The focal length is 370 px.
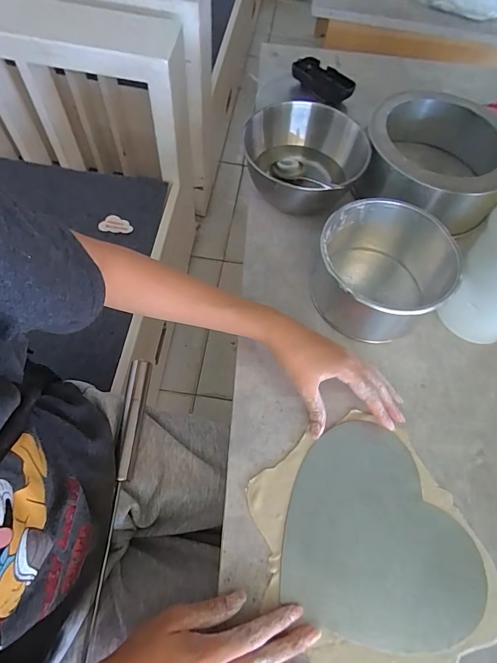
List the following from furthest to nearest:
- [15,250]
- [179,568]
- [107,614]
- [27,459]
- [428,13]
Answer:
1. [428,13]
2. [179,568]
3. [107,614]
4. [27,459]
5. [15,250]

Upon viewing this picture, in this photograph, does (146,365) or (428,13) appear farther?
(428,13)

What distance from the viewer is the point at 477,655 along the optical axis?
11.63 inches

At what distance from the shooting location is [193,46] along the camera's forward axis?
72.2cm

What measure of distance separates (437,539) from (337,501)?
9.4cm

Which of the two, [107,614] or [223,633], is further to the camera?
[107,614]

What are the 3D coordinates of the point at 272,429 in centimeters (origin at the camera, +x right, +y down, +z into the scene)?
(2.6, 10.1, 37.7)

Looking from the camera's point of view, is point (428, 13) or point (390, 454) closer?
point (390, 454)

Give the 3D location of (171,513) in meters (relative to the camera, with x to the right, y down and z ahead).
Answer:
(-0.086, 0.204, 0.408)

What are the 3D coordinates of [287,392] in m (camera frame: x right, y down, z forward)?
(0.043, 0.067, 0.397)

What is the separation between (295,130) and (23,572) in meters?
0.585

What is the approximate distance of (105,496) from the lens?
1.149 ft

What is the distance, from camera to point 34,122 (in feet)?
2.372

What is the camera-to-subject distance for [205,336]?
944 millimetres

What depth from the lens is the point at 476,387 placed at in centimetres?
40.8

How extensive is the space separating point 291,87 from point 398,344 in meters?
0.524

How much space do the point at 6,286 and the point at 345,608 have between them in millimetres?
354

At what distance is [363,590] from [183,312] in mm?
302

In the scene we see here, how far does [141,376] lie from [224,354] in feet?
1.635

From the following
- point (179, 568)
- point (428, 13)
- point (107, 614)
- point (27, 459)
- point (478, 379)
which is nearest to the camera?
point (27, 459)

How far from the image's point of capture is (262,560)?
0.321 m

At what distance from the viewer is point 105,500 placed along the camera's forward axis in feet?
1.148

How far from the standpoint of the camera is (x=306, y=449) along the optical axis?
1.208 ft
